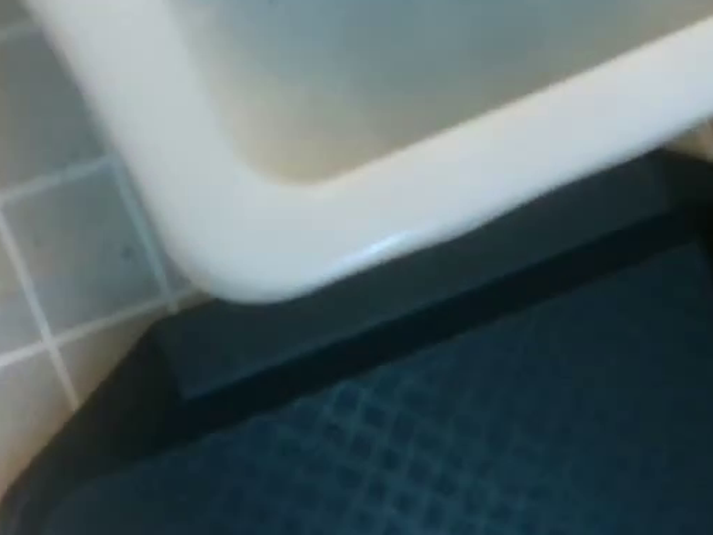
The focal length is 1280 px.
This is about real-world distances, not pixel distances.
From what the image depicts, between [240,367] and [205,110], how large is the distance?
0.406 ft

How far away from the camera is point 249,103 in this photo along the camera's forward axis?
421 mm

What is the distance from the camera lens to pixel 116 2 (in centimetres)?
27.2

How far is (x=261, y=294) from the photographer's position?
27.6cm

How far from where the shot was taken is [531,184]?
28.9 cm

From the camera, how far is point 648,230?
16.68 inches

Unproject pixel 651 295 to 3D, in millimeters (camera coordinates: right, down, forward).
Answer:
(102, 10, 442)

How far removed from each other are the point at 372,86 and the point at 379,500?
0.137 m

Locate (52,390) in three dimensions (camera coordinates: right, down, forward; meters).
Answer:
(-0.094, 0.038, 0.398)

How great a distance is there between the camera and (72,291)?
40.4 centimetres

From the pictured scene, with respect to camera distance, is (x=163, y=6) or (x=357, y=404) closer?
(x=163, y=6)

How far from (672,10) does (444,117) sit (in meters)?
0.096

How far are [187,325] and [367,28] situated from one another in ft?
0.409

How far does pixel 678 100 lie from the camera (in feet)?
0.980

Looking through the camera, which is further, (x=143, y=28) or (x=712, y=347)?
(x=712, y=347)

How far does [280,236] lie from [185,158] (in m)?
0.026

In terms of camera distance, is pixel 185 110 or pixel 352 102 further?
pixel 352 102

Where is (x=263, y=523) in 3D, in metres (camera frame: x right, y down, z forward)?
(-0.030, 0.081, 0.402)

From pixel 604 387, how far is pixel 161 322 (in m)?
0.155

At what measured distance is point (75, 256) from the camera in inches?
15.97

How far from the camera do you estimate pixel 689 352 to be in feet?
1.450
